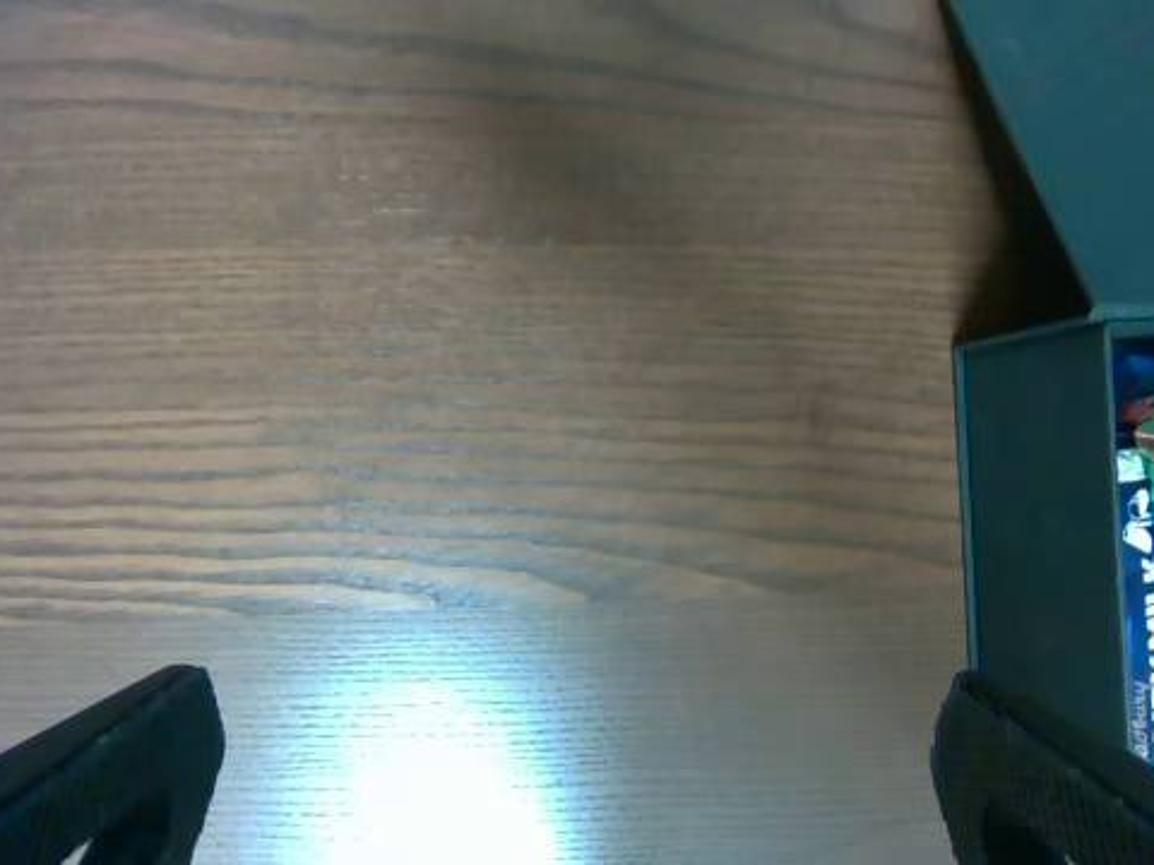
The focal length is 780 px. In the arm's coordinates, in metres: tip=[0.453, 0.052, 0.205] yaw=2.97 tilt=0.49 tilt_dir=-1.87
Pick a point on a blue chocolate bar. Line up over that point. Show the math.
Blue chocolate bar: at (1150, 673)
Where the gripper would land: (528, 537)
Gap right in the picture ≈ 0.207 m
Gap up in the picture ≈ -0.038 m
Picture right, in the arm's axes = (cos(yaw), sin(yaw)) = (cos(2.97), sin(2.97)) = (-0.985, 0.171)
Picture up, in the arm's axes = (-sin(yaw), cos(yaw)) = (-0.171, -0.985)
Move = gap right · picture right + gap up · picture up = 0.207 · (-0.985, 0.171) + (-0.038) · (-0.171, -0.985) = (-0.197, 0.073) m
Goal = tip + move = (0.453, 0.052) + (-0.197, 0.073) = (0.256, 0.125) m
Distance to move = √((-0.197)² + 0.073²) = 0.210 m
Lined up already (within 0.02 m)? 0.210 ≥ 0.02, so no
